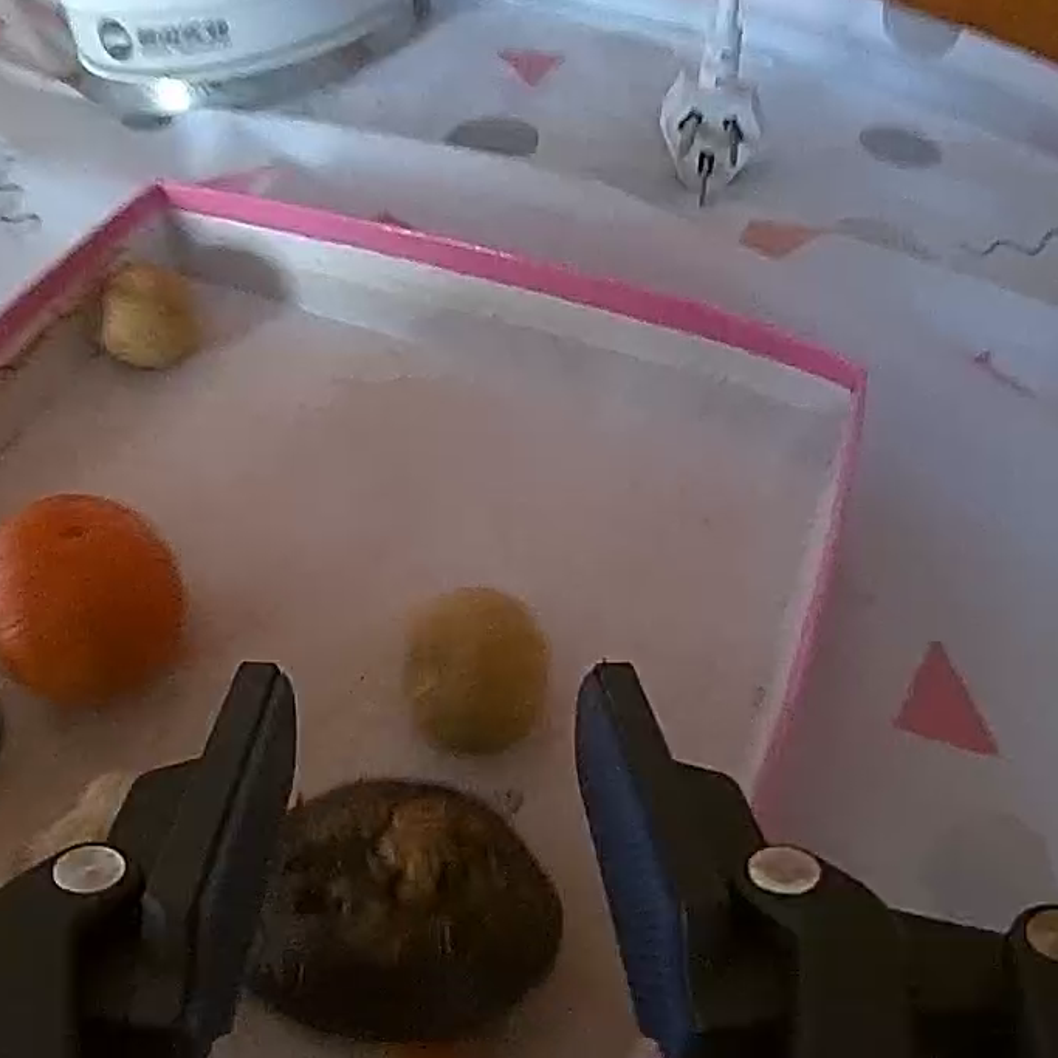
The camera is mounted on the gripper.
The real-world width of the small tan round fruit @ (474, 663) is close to 24 mm.
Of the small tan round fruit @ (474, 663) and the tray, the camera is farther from the tray.
